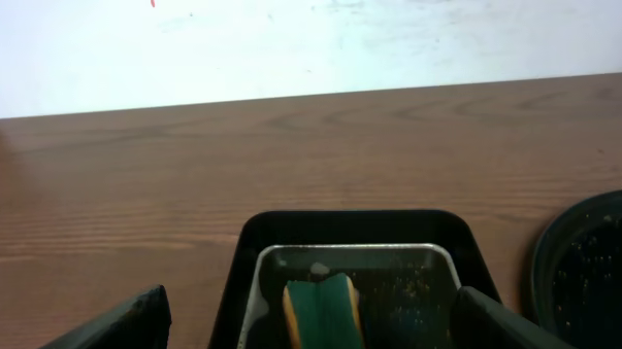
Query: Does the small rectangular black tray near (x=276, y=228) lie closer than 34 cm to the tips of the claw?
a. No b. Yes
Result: b
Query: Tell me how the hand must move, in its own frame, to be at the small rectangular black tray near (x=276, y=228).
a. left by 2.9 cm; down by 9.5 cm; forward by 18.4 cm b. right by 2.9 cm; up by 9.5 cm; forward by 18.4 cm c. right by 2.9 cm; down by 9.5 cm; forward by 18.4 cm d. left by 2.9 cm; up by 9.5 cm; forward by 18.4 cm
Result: a
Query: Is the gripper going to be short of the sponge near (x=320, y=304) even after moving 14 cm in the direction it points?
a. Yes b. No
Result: b
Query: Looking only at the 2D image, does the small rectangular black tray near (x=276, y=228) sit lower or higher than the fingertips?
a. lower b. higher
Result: b
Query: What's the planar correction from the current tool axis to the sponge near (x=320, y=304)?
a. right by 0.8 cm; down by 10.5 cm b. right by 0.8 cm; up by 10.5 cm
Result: a
